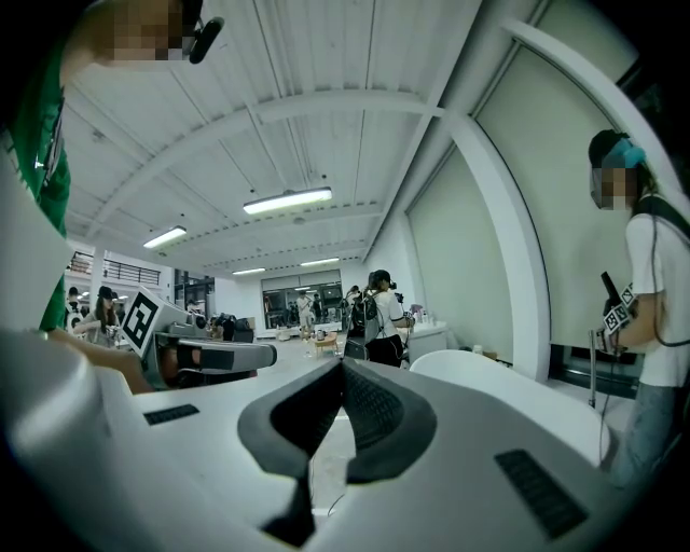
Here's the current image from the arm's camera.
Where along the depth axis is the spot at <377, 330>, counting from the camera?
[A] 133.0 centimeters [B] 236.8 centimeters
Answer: A
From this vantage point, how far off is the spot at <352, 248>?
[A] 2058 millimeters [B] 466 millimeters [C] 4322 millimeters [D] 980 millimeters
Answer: C
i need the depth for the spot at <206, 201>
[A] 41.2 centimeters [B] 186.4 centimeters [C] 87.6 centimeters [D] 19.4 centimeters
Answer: B
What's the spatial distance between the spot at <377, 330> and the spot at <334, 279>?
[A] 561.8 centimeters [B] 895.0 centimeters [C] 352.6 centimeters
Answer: C
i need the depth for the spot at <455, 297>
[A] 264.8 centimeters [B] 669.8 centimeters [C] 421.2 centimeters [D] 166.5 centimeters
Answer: D
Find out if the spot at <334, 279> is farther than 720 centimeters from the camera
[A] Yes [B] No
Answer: B
